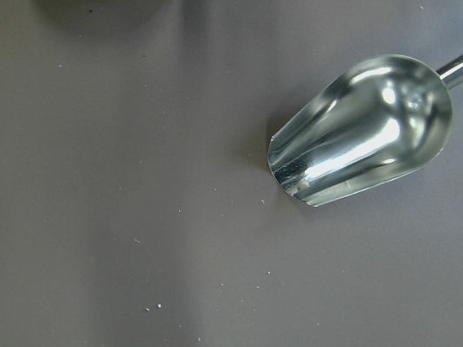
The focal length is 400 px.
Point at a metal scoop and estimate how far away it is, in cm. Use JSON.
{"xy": [379, 123], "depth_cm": 32.4}
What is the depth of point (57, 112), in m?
0.368
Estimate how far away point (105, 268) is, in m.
0.361
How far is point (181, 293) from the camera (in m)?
0.357
